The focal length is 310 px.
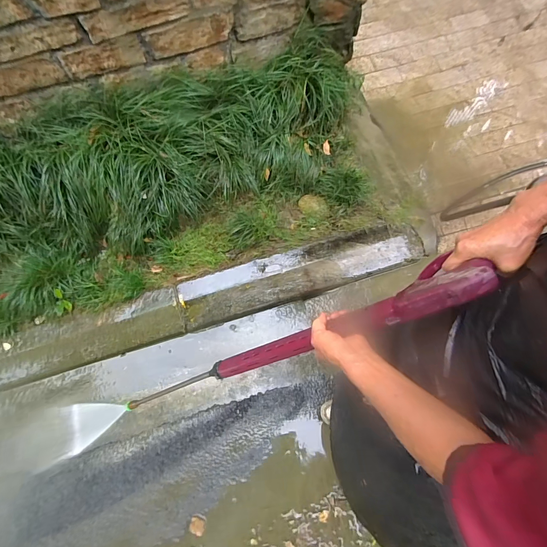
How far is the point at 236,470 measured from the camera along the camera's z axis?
1094mm

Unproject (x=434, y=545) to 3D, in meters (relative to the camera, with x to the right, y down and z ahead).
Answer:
(0.322, 0.543, 0.629)

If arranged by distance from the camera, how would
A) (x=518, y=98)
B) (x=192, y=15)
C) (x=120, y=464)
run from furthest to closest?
1. (x=518, y=98)
2. (x=120, y=464)
3. (x=192, y=15)

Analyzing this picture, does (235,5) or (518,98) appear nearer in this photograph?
(235,5)

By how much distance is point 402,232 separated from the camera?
1.225 m

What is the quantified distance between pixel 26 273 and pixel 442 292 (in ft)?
4.397

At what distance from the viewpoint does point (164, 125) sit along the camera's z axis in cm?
116.1

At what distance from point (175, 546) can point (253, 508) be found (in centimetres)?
28.7

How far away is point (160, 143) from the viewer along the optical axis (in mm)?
1182

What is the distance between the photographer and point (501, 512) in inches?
9.37

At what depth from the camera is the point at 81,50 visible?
3.426ft

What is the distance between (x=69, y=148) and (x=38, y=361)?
80.0cm

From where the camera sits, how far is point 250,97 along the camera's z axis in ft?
3.755

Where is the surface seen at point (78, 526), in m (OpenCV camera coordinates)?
(-0.664, 0.860, 1.068)

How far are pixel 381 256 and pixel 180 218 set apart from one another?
81.0 cm

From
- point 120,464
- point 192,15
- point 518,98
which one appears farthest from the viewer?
point 518,98

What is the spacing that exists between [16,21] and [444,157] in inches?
62.79

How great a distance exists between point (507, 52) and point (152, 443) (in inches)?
92.82

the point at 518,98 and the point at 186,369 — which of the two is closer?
the point at 186,369

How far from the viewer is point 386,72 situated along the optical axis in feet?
4.946

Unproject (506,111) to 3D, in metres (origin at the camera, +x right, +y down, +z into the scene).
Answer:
(1.068, -0.742, 1.441)

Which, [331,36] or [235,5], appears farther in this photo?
[331,36]

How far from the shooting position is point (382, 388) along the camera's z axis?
0.419 m
